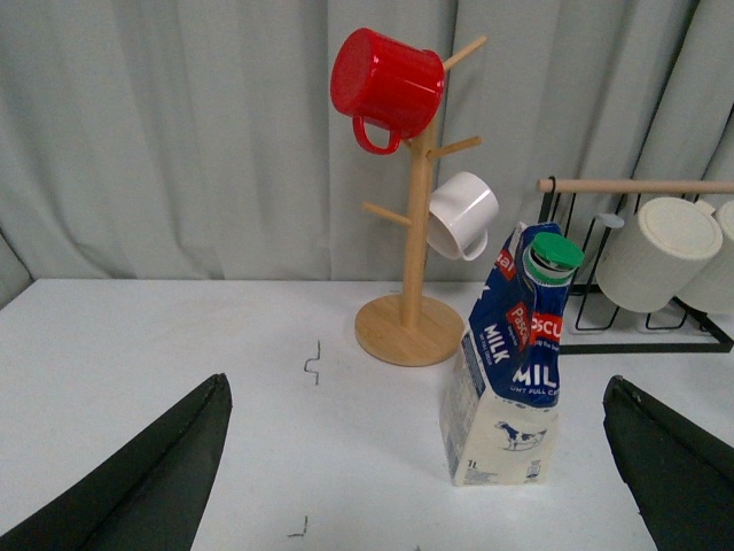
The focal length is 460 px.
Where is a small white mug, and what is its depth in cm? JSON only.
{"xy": [461, 215], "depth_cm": 46.0}
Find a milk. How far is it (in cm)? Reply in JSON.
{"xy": [509, 386], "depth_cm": 29.4}
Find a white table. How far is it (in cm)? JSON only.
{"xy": [173, 333], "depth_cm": 53.5}
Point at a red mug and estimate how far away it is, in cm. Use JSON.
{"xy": [388, 82], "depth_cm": 34.7}
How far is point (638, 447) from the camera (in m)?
0.088
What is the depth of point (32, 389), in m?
0.457
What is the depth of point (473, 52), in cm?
40.2
